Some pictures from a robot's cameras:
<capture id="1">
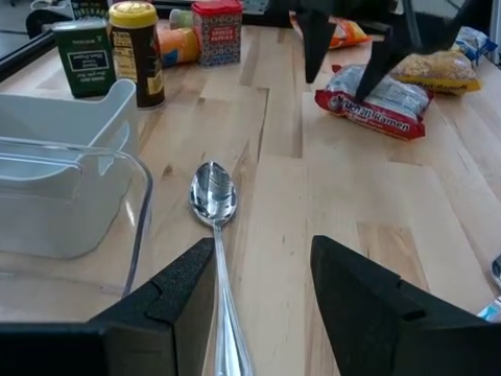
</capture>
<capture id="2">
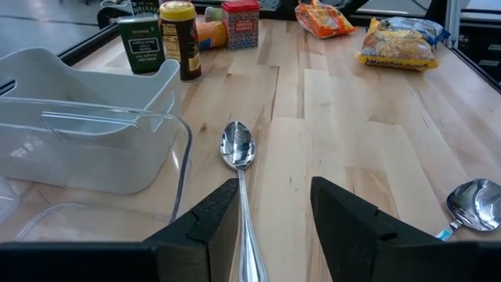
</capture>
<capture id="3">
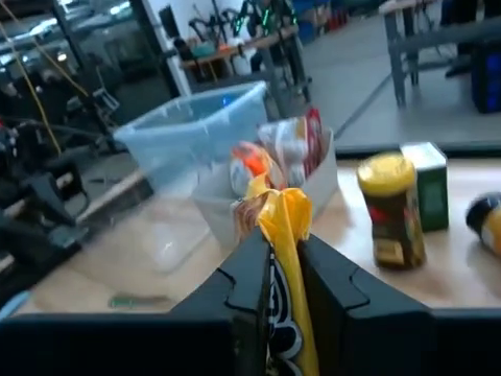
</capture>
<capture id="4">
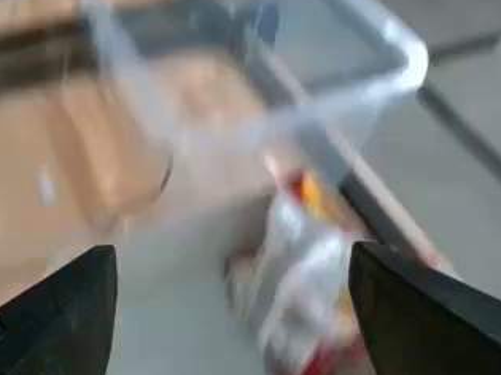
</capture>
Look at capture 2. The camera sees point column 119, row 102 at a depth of 32 centimeters.
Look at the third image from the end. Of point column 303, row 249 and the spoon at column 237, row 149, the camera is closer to point column 303, row 249.
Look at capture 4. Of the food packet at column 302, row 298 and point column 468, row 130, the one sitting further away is point column 468, row 130.
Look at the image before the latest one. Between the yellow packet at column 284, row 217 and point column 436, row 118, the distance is 281 centimeters.
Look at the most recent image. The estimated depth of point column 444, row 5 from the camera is 223 centimeters.
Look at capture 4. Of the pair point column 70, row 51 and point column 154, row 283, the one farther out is point column 70, row 51.
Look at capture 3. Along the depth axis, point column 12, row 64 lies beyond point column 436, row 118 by 144 centimeters.
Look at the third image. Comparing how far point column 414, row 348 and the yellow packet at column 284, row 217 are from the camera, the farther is the yellow packet at column 284, row 217.
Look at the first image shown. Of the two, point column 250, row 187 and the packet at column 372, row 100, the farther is the packet at column 372, row 100.
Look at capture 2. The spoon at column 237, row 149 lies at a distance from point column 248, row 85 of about 17 centimeters.
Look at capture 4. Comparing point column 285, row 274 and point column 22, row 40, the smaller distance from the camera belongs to point column 285, row 274.
